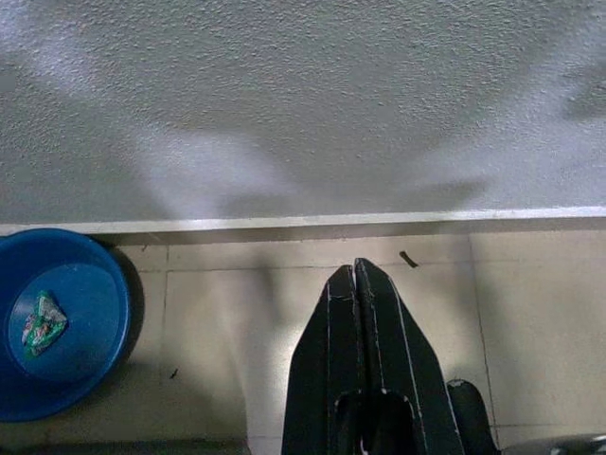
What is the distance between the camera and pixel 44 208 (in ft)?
1.85

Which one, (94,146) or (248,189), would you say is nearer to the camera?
(94,146)

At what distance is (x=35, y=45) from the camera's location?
0.812 feet

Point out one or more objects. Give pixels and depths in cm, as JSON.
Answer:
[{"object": "tiled floor", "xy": [227, 321], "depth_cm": 71.8}]

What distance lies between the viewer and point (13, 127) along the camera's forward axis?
0.34 metres

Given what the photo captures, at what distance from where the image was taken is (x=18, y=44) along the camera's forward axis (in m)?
0.25

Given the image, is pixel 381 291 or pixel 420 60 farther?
pixel 420 60

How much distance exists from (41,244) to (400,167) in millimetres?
599

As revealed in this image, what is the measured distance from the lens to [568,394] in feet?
2.25

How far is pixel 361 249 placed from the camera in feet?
2.48

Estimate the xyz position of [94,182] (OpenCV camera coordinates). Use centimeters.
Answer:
(-26.2, -5.5, 47.5)

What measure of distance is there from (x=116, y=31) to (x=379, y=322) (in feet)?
0.82

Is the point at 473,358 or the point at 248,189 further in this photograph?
the point at 473,358

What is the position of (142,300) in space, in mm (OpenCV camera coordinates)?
(-307, 139, 724)

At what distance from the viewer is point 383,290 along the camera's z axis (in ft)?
0.28

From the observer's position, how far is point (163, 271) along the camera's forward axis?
0.74 meters

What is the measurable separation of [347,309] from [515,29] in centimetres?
25.2

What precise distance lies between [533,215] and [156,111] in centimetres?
62.4
